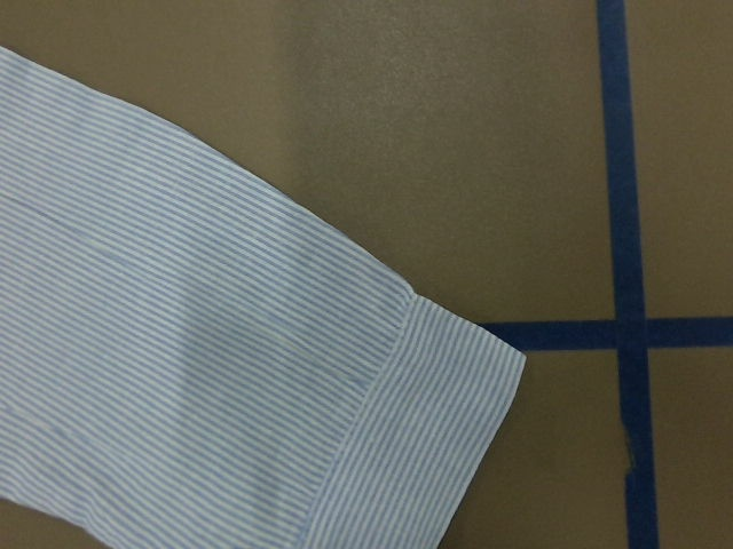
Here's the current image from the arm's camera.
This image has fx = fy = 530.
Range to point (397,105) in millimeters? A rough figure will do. ~191mm
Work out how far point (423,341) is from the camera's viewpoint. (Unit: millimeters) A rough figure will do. ~180mm
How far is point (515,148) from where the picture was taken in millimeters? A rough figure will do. ~187mm
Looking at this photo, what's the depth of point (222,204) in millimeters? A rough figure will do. ~192mm
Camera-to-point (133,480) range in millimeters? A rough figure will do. ~182mm
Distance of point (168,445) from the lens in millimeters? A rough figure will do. ~183mm
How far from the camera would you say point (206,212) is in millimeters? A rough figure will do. ~192mm
